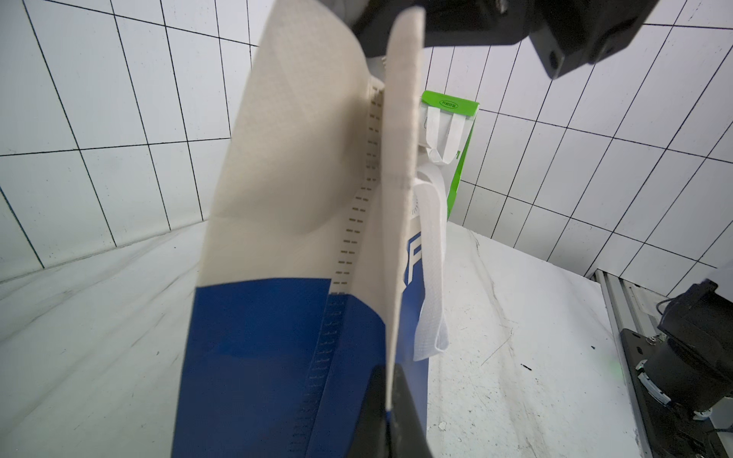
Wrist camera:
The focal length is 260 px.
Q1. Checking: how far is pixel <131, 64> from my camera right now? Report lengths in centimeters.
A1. I'd estimate 37.6 cm.

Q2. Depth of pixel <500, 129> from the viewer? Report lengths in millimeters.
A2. 597 mm or so.

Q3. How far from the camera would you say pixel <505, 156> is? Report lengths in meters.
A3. Its depth is about 0.609 m.

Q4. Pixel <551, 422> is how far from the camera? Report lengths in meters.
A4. 0.280 m or so.

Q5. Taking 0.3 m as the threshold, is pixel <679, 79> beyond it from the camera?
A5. Yep.

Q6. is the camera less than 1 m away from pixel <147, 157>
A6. Yep.

